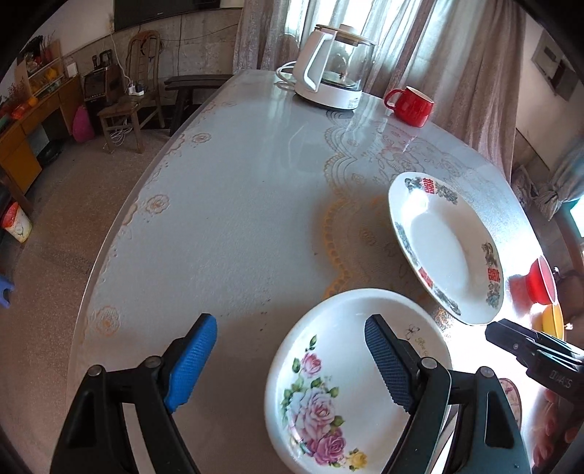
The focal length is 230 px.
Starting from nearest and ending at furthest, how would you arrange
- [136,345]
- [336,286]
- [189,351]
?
[189,351]
[136,345]
[336,286]

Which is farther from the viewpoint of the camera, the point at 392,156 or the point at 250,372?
the point at 392,156

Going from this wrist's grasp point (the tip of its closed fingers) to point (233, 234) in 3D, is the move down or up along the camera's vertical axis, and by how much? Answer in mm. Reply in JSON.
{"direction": "up", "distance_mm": 52}

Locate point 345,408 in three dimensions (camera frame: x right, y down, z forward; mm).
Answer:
(40, 112, 131)

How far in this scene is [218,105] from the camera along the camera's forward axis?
12.08 inches

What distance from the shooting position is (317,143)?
285mm

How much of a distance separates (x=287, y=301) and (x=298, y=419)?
0.090 metres

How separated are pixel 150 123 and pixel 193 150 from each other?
75.42 inches

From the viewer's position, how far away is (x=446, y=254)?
226 millimetres

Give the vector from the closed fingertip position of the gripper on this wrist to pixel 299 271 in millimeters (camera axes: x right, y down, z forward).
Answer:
(8, -21, 54)

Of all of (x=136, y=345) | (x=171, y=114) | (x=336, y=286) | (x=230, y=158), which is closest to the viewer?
(x=136, y=345)

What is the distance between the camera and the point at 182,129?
260 millimetres

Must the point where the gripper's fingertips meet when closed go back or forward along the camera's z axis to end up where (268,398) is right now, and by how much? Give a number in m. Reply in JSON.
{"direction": "back", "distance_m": 0.022}

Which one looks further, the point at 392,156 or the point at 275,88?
the point at 275,88

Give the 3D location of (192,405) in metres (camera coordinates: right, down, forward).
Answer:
(-0.068, 0.105, 0.119)

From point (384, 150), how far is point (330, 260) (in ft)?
0.808

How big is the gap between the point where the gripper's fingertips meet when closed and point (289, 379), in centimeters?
4.7

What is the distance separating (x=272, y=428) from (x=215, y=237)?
153 mm

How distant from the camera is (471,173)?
39.2 cm

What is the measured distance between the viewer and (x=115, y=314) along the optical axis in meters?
0.136

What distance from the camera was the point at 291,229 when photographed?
204 millimetres

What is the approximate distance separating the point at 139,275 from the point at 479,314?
319 millimetres

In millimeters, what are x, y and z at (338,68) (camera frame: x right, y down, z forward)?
(87, -332, 290)

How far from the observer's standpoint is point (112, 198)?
1.084 m

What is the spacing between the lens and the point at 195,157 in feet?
0.760

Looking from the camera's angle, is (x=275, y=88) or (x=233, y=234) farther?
(x=275, y=88)

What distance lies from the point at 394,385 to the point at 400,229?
0.149m
